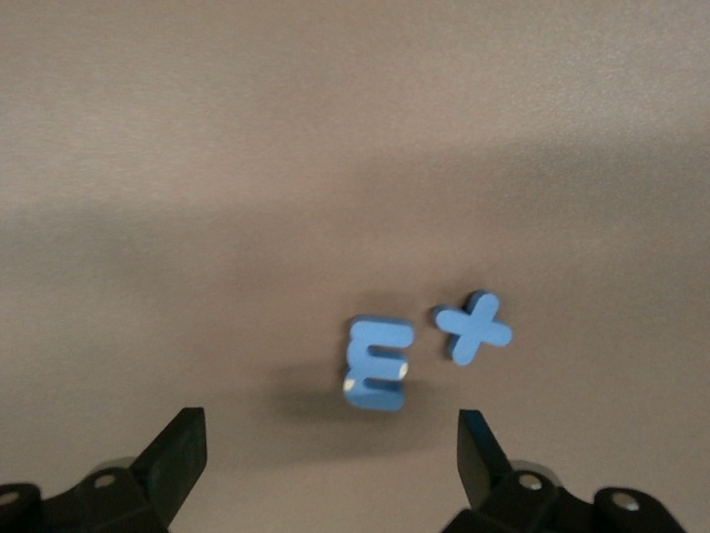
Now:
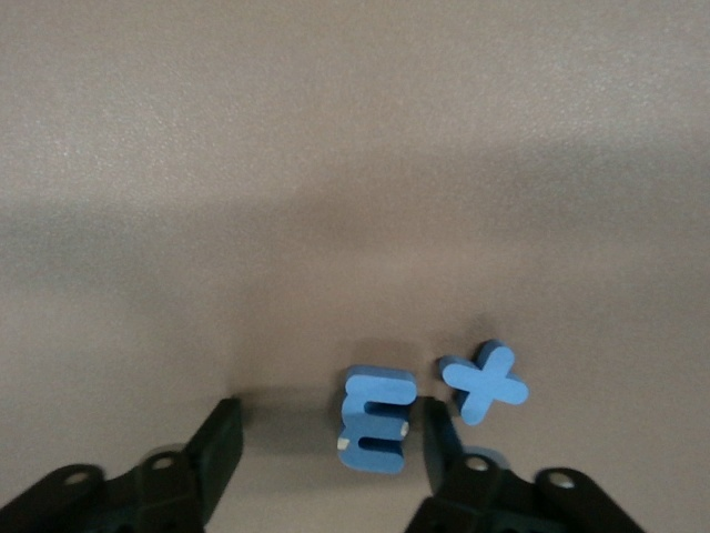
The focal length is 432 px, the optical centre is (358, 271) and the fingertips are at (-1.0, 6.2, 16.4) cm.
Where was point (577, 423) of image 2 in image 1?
[556, 364]
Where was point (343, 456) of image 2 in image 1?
[349, 395]
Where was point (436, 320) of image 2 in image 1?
[430, 273]
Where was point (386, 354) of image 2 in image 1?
[386, 304]
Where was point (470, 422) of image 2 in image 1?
[461, 363]
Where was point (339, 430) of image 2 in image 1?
[345, 372]
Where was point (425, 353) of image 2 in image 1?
[421, 302]
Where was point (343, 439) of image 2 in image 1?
[349, 380]
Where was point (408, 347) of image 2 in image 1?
[406, 297]
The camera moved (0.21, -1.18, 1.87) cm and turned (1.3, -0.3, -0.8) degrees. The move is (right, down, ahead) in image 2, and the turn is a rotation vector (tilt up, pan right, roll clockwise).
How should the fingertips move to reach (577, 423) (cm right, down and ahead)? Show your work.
In image 1: (556, 364)
Lens distortion: small
With the camera's turn undone = (556, 364) rotated by (-1.3, 0.3, 0.8) degrees = (558, 377)
Disparity in y = 377 − 423 = -46 px
Pixels from centre = 377 − 271 = 106 px
Depth = (focal length × move down − pixels from centre × move ahead) / disparity = (432 × (-1.18) − 106 × 1.87) / (-46) = (-509.76 − 198.22) / (-46) = -707.98 / (-46) = 15.4 cm
Right of the camera = (x − centre x) × depth / focal length = (577 − 358) × 15.4 / 432 = 7.8 cm
Down from the camera = (y − centre y) × depth / focal length = (423 − 271) × 15.4 / 432 = 5.4 cm
From the fingertips = (right, down, depth) − fingertips = (7.8, 5.4, 15.4) − (-1.0, 6.2, 16.4) = (8.8, -0.8, -1.0) cm
Would the fingertips close on that exact spot? no
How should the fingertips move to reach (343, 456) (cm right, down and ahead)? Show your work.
In image 1: (349, 395)
Lens distortion: small
With the camera's turn undone = (349, 395) rotated by (-1.3, 0.3, 0.8) degrees = (349, 406)
Disparity in y = 406 − 456 = -50 px
Pixels from centre = 406 − 271 = 135 px
Depth = (focal length × move down − pixels from centre × move ahead) / disparity = (432 × (-1.18) − 135 × 1.87) / (-50) = (-509.76 − 252.45) / (-50) = -762.21 / (-50) = 15.2 cm
Right of the camera = (x − centre x) × depth / focal length = (343 − 358) × 15.2 / 432 = -0.5 cm
Down from the camera = (y − centre y) × depth / focal length = (456 − 271) × 15.2 / 432 = 6.5 cm
From the fingertips = (right, down, depth) − fingertips = (-0.5, 6.5, 15.2) − (-1.0, 6.2, 16.4) = (0.5, 0.3, -1.2) cm
Would the fingertips close on that exact spot? yes
